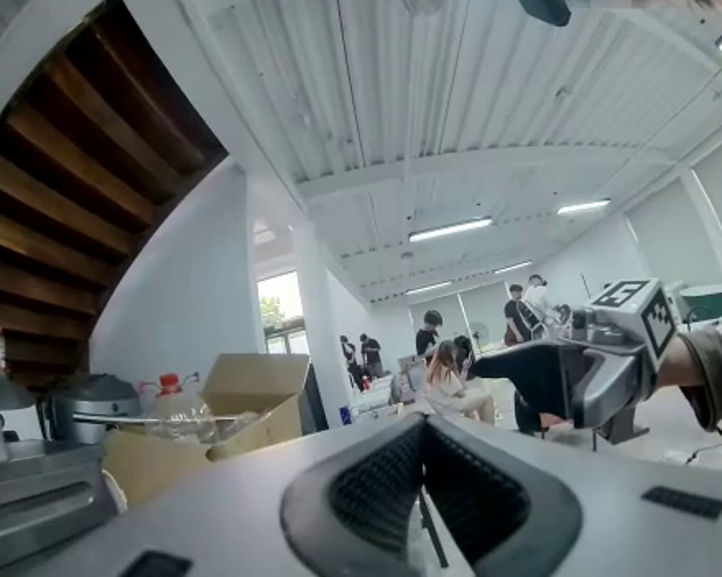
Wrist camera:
Camera distance of the spot at pixel 222,360? [m]
approx. 1.39 m
how far away is the spot at pixel 400,211 from the camera in this shot
[m]
approx. 3.16 m
Check whether the distance from the camera to the spot at pixel 282,327 is below 3 m. (Y/N)
N
